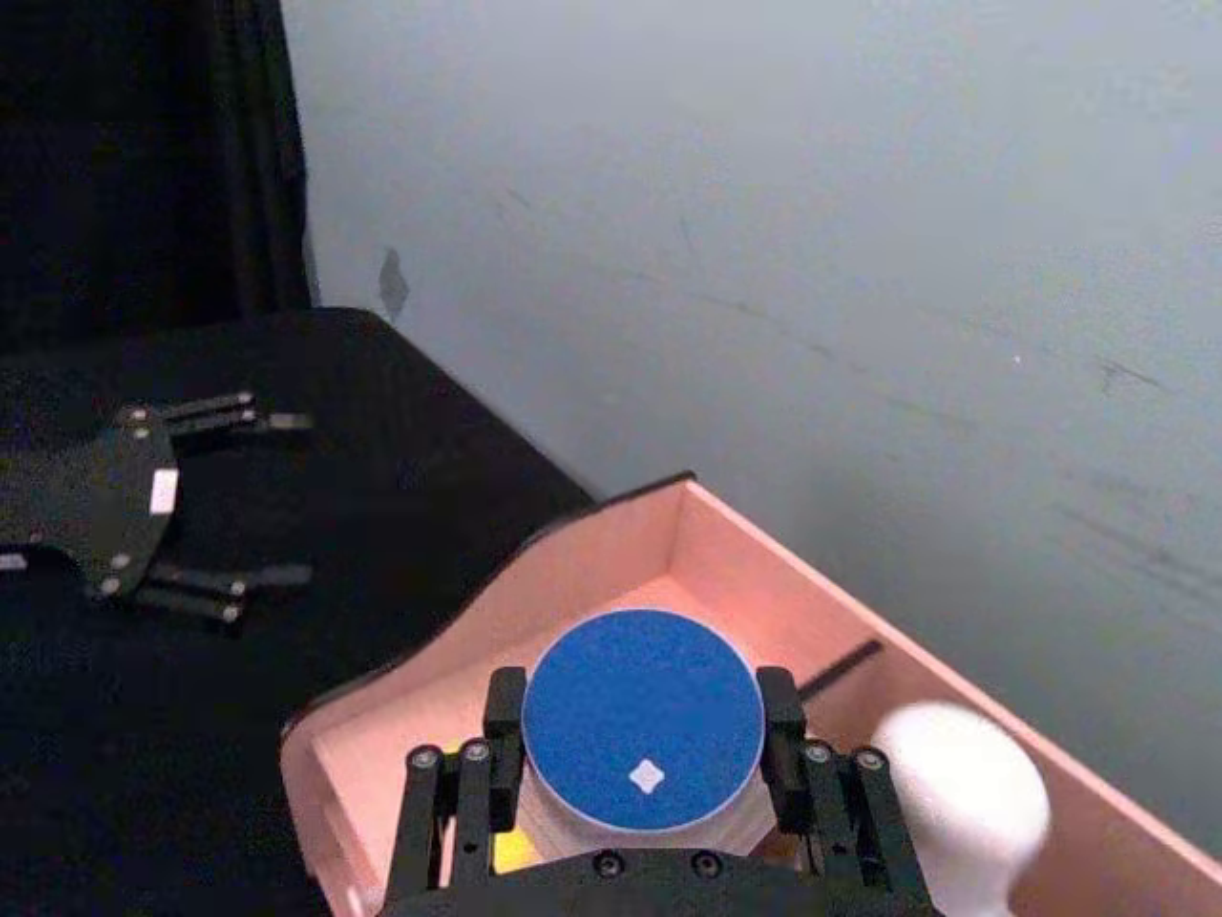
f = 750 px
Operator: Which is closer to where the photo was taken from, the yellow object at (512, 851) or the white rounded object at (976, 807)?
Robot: the white rounded object
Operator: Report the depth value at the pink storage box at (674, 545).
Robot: 35.0 centimeters
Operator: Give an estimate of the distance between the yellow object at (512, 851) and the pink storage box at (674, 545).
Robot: 15.3 centimeters
